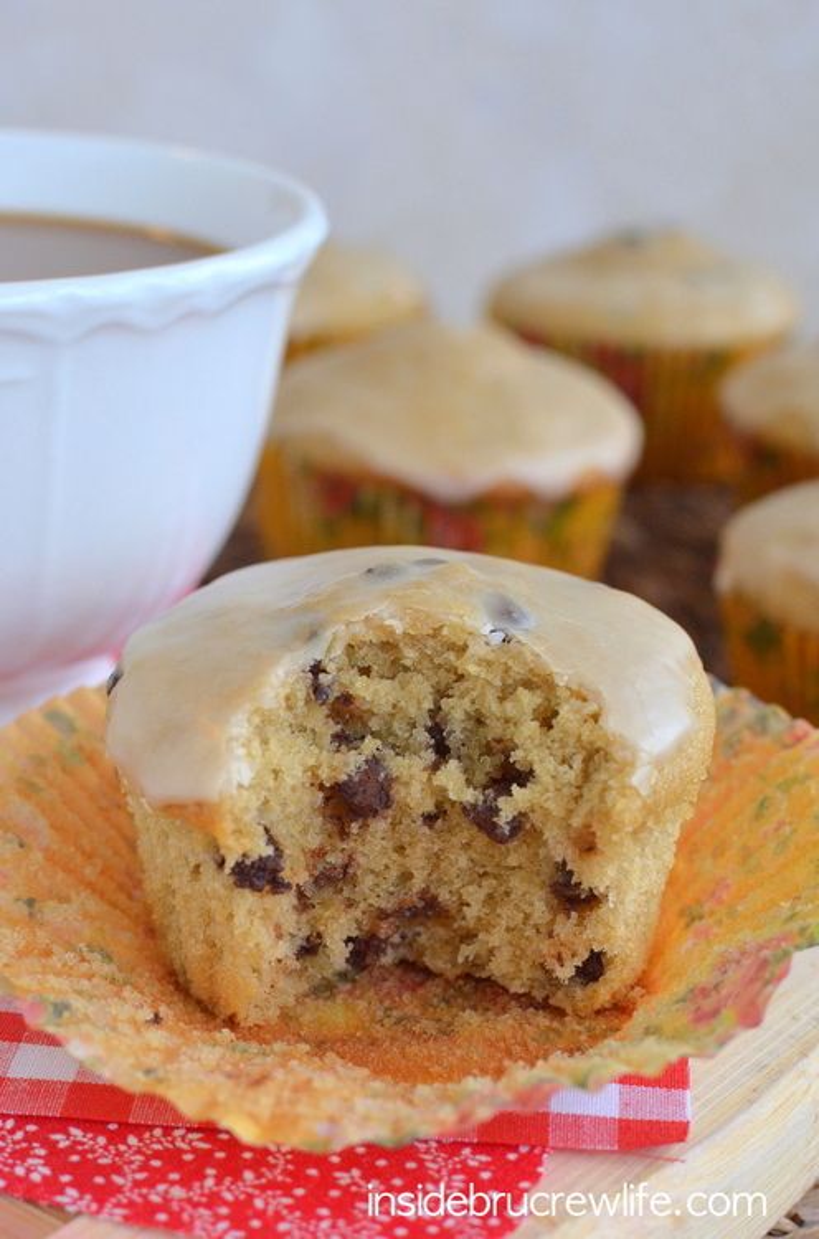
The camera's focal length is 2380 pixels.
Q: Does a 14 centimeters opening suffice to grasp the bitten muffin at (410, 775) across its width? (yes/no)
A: Yes.
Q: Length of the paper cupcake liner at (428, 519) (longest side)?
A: 6.7 centimeters.
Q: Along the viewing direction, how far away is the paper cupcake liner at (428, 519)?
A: 44.2 centimeters.
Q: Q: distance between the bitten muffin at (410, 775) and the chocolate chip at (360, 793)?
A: 0.7 centimeters.
